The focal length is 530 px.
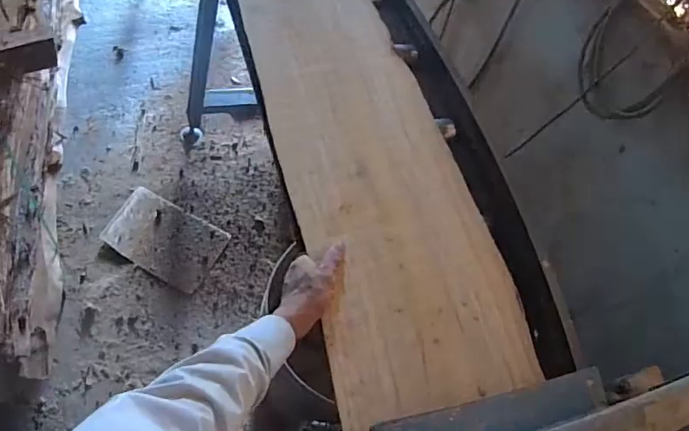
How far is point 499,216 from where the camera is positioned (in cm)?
88.3

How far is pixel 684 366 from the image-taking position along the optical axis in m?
1.035

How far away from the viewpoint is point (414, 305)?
73.9 cm

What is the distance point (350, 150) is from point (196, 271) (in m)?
0.988

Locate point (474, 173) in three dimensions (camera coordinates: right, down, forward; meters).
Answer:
(0.232, -0.077, 0.922)

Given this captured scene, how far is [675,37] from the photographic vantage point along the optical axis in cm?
102.8

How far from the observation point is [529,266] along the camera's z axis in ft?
2.799

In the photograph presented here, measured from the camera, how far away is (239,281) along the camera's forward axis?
68.05 inches

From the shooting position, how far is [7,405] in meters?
1.257

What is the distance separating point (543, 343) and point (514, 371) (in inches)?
3.83

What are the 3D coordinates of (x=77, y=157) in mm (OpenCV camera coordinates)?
(-973, -239, 1788)

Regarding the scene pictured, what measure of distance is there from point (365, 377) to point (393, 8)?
0.859 meters

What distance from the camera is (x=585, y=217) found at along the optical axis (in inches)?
53.27

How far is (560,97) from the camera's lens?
1400 mm

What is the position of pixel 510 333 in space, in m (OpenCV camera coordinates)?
(0.260, 0.169, 0.771)
